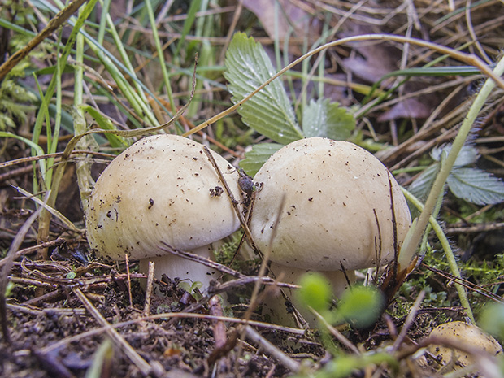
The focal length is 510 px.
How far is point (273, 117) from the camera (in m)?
0.232
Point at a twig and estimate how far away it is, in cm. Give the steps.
Location: (173, 317)
Edge pixels: (44, 349), (302, 329)
Size in pixels = sqrt((302 - 44)**2 + (349 - 329)**2) = 259 px
Physical size ~ 7.3 cm
Depth = focal length * physical size / size in pixels = 510 * 7.3 / 259 = 14.4 cm
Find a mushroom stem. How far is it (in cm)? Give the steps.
Location: (294, 277)
Edge pixels: (262, 310), (354, 271)
Size in pixels = sqrt((354 - 262)**2 + (310 - 271)**2) = 100 px
Physical size ~ 3.6 cm
Depth = focal length * physical size / size in pixels = 510 * 3.6 / 100 = 18.4 cm
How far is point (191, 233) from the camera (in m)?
0.167
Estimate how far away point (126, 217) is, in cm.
16.8
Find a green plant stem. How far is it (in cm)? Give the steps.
Location: (447, 253)
Edge pixels: (403, 188), (473, 321)
Size in pixels = sqrt((473 - 403)**2 + (321 - 188)**2) = 150 px
Physical size ~ 5.6 cm
Depth = focal length * physical size / size in pixels = 510 * 5.6 / 150 = 19.0 cm
